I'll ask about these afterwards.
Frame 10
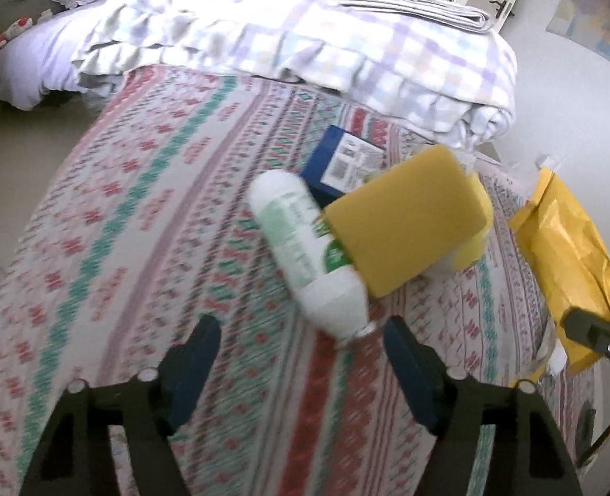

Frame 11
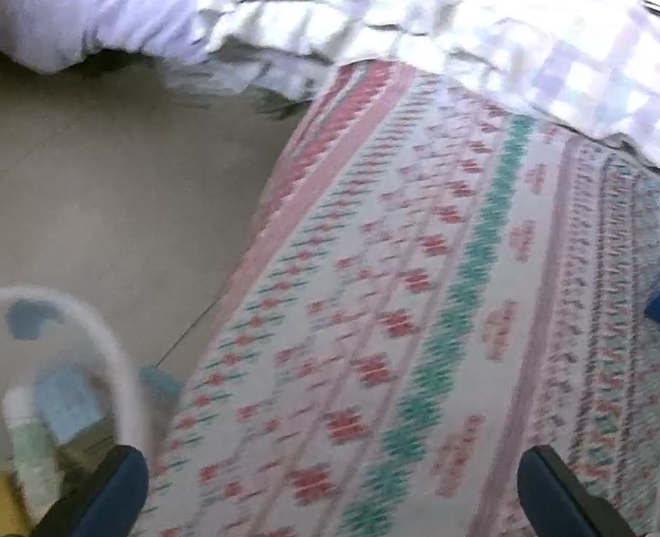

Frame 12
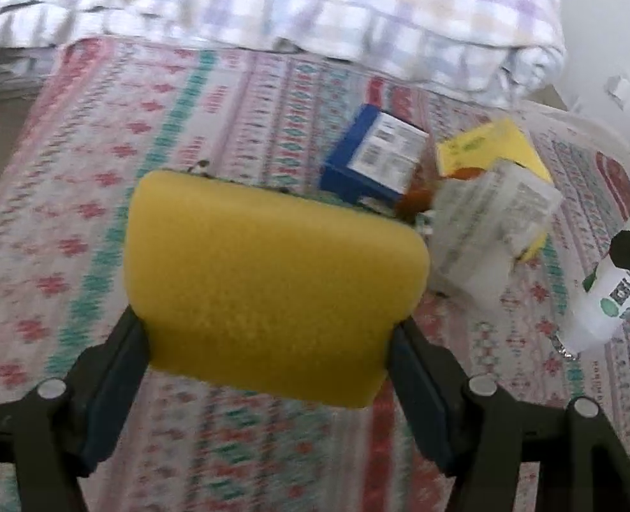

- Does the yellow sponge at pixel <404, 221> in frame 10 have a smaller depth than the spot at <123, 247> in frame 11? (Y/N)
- Y
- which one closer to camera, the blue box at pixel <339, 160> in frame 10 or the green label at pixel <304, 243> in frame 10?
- the green label
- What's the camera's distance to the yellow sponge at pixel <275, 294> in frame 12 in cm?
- 10 centimetres
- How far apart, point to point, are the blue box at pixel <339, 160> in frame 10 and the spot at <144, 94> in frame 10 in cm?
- 24 centimetres
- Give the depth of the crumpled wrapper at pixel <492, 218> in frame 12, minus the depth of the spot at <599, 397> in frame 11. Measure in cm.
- 3 centimetres
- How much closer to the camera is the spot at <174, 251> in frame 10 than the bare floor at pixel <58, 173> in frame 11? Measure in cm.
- 57 centimetres
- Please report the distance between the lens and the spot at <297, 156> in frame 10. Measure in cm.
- 23 centimetres
